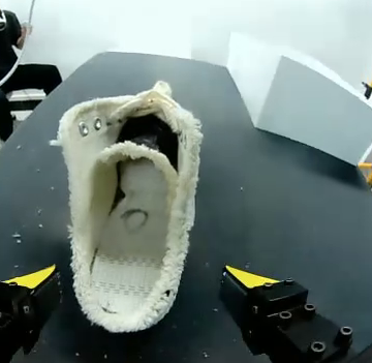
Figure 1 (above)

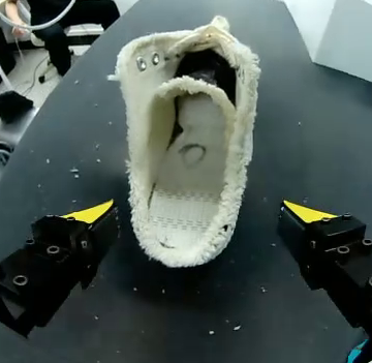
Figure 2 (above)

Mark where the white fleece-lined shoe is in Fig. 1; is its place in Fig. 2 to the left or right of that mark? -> Right
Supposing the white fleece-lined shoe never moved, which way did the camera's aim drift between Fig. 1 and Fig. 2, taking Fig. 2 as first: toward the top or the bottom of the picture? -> The top
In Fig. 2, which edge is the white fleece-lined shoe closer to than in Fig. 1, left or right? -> Right
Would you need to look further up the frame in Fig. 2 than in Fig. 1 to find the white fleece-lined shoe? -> Yes
